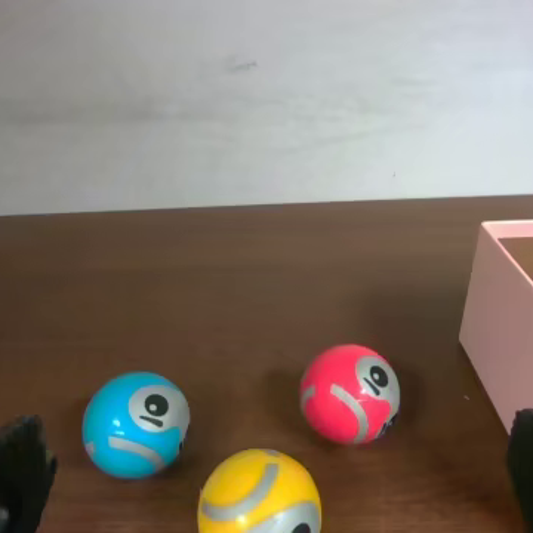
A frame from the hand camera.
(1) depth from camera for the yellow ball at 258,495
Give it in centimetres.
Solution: That's 20.9 cm.
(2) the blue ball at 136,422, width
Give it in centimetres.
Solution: Maybe 5.6 cm.
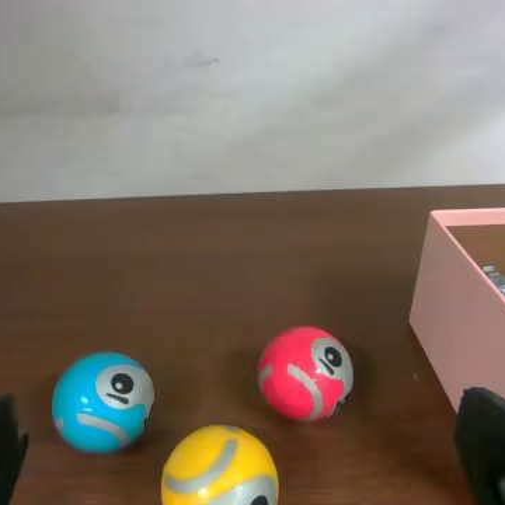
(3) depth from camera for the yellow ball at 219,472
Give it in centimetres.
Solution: That's 20.8 cm.
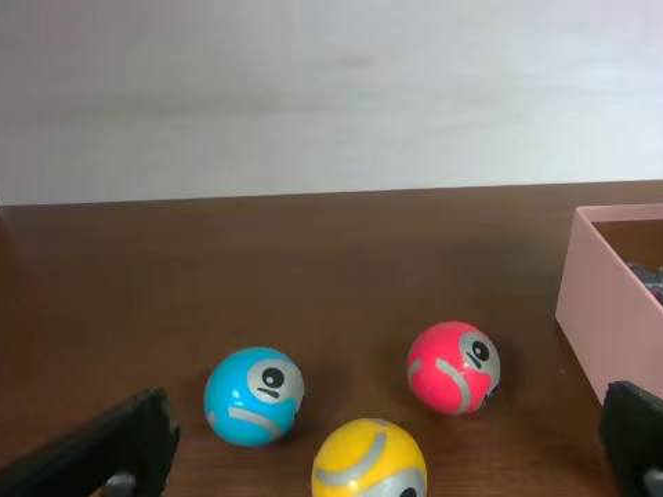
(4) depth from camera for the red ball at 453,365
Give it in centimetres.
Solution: That's 26.8 cm.
